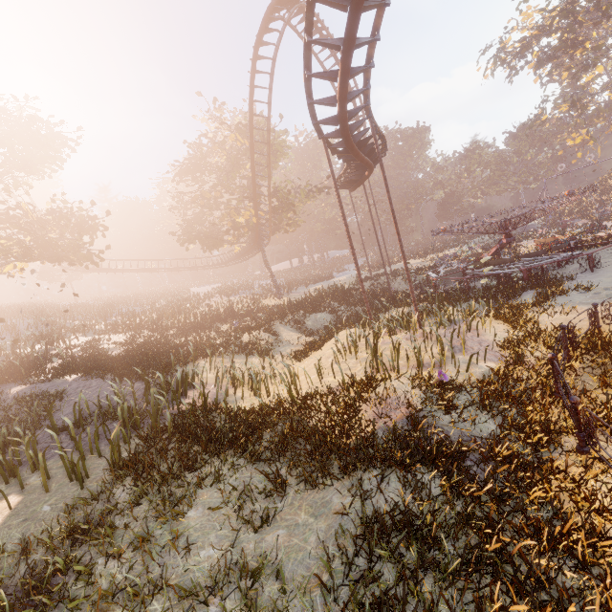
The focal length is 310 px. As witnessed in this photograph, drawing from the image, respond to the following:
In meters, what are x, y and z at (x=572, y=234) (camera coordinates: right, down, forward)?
(18.89, -5.05, 21.70)

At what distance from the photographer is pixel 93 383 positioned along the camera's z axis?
13805 millimetres

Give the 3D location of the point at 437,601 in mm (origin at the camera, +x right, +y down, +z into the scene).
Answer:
(1469, 3308, 3420)

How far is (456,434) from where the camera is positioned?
6816mm

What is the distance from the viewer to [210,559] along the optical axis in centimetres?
455

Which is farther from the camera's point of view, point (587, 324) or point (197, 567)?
point (587, 324)

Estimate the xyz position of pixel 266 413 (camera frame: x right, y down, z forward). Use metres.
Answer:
(-1.19, 3.23, 9.19)

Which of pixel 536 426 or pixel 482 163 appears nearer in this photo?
pixel 536 426

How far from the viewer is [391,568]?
4.12 metres

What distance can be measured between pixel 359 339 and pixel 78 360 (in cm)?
1669

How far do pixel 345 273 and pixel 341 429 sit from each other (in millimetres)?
42865

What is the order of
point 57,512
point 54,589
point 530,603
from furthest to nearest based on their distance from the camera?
point 57,512 > point 54,589 > point 530,603

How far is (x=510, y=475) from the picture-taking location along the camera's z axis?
17.6 ft

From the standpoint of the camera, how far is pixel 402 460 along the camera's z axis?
19.4ft

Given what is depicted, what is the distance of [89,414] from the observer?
10219 mm

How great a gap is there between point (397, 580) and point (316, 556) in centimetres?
123

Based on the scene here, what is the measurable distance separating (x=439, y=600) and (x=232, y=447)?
5.19 metres

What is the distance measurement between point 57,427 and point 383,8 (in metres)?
15.9

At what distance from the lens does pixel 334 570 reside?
164 inches

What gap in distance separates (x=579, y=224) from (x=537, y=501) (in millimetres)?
45054

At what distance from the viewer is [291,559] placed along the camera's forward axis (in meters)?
4.50

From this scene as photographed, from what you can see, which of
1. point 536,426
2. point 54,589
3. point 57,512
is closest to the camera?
point 54,589

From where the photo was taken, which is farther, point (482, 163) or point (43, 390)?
point (482, 163)
